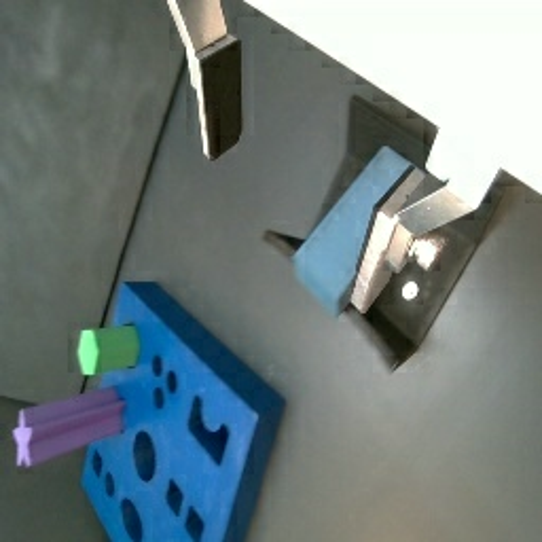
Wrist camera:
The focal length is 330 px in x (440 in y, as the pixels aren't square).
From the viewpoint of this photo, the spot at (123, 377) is 403 millimeters away.
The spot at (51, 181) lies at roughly 441 millimeters from the camera.
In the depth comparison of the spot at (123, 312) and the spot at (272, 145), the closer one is the spot at (272, 145).
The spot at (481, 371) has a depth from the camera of 240 millimeters.
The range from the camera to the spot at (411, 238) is 105 millimeters.
